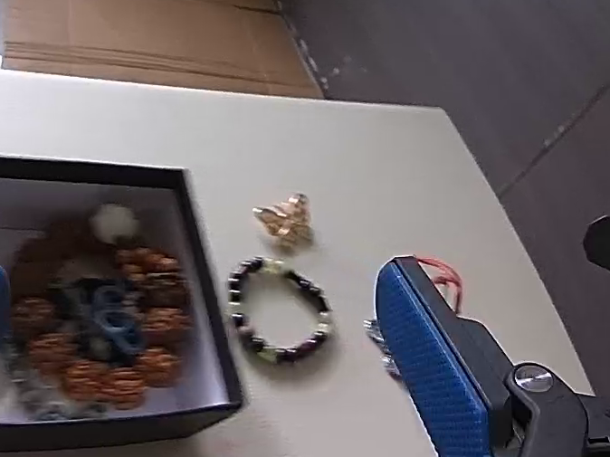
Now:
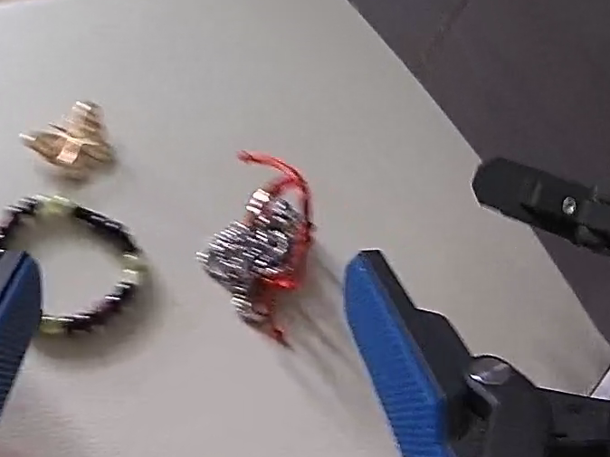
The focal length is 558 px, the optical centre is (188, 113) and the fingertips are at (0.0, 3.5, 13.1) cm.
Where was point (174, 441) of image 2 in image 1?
[339, 450]
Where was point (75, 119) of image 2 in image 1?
[291, 205]
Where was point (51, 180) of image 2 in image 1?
[268, 246]
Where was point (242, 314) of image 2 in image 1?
[388, 369]
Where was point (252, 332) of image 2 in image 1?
[394, 382]
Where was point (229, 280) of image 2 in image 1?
[384, 343]
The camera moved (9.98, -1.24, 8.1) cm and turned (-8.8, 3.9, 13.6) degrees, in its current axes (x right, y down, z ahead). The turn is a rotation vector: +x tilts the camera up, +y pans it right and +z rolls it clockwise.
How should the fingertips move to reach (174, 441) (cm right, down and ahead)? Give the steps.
Match in image 1: (339, 450)
Lens distortion: too large to triangulate
Depth ≈ 18.6 cm
Right of the camera ≈ -0.5 cm
Down from the camera ≈ 12.5 cm
Offset = (right, down, depth) - fingertips = (-0.5, 12.5, 18.6) - (0.0, 3.5, 13.1) = (-0.5, 9.0, 5.5) cm
Between the fingers? no
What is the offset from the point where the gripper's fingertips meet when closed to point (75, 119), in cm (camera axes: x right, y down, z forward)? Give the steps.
Match in image 1: (291, 205)
Lens distortion: small
With the camera's turn undone = (291, 205) rotated by (8.8, -3.9, -13.6) degrees = (260, 97)
Parallax in x = 260 - 75 = 185 px
Pixels from centre = 260 - 188 = 72 px
Depth = (focal length × move right - pixels from centre × move ahead) / parallax = (558 × 9.98 - 72 × 8.1) / 185 = (5568.84 - 583.2) / 185 = 4985.64 / 185 = 26.9 cm
Right of the camera = (x - centre x) × depth / focal length = (75 - 188) × 26.9 / 558 = -5.4 cm
Down from the camera = (y - centre y) × depth / focal length = (119 - 113) × 26.9 / 558 = 0.3 cm
Offset = (right, down, depth) - fingertips = (-5.4, 0.3, 26.9) - (0.0, 3.5, 13.1) = (-5.4, -3.2, 13.8) cm
Between the fingers? no
